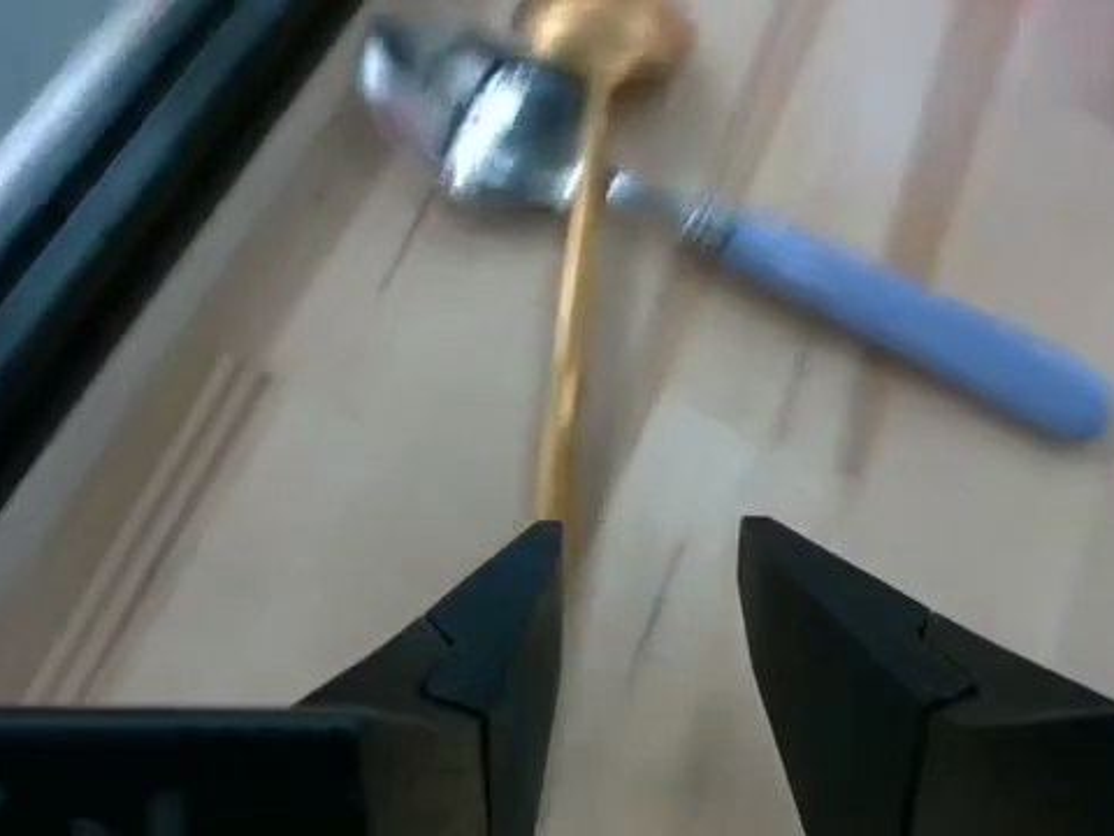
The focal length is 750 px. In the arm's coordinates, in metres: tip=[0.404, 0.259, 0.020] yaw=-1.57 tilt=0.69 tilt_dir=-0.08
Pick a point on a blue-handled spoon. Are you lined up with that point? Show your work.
Blue-handled spoon: at (866, 289)
Going straight down, the gripper lands at: (641, 579)
Gap right in the image ≈ 0.045 m
Gap up in the image ≈ 0.056 m
Image right, in the arm's axes = (cos(yaw), sin(yaw)) = (cos(-1.57), sin(-1.57)) = (0.001, -1.000)
Image up, in the arm's axes = (-sin(yaw), cos(yaw)) = (1.000, 0.001)
Move = gap right × image right + gap up × image up = 0.045 × (0.001, -1.000) + 0.056 × (1.000, 0.001) = (0.056, -0.045) m
Goal = tip + move = (0.404, 0.259) + (0.056, -0.045) = (0.460, 0.214) m
Length of the move = √(0.056² + (-0.045)²) = 0.072 m
Lined up (within 0.02 m)? 0.072 ≥ 0.02, so no
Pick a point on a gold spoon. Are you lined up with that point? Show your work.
Gold spoon: at (569, 303)
Going straight down, the gripper lands at: (641, 579)
Gap right in the image ≈ -0.014 m
Gap up in the image ≈ 0.050 m
Image right, in the arm's axes = (cos(yaw), sin(yaw)) = (cos(-1.57), sin(-1.57)) = (0.001, -1.000)
Image up, in the arm's axes = (-sin(yaw), cos(yaw)) = (1.000, 0.001)
Move = gap right × image right + gap up × image up = -0.014 × (0.001, -1.000) + 0.050 × (1.000, 0.001) = (0.050, 0.014) m
Goal = tip + move = (0.404, 0.259) + (0.050, 0.014) = (0.454, 0.273) m
Length of the move = √(0.050² + 0.014²) = 0.052 m
Lined up (within 0.02 m)? 0.052 ≥ 0.02, so no
